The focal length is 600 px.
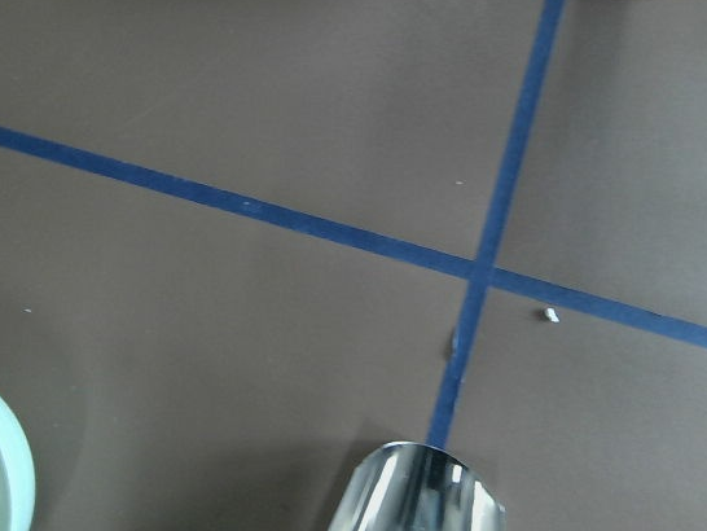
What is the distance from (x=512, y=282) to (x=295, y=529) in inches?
6.47

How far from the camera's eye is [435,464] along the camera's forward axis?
29.0 centimetres

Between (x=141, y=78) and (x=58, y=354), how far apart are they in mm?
149

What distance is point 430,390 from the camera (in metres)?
0.302

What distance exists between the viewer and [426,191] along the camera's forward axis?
309 millimetres

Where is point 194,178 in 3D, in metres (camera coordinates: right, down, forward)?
(-0.082, -0.045, 0.308)

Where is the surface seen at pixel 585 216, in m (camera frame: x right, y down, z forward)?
(0.119, -0.025, 0.309)

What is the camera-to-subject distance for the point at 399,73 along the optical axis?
31.3 centimetres

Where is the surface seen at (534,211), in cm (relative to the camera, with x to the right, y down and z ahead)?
(9.3, -2.8, 30.9)

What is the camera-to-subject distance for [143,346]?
30.2 centimetres

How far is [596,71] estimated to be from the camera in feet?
1.032

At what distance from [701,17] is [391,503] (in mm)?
294

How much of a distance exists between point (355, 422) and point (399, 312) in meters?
0.060

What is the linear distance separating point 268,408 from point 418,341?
0.273 feet

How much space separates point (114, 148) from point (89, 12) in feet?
0.245

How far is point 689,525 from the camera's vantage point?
11.76 inches

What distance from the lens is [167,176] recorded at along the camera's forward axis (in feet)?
1.011

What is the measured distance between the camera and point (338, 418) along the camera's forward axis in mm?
300
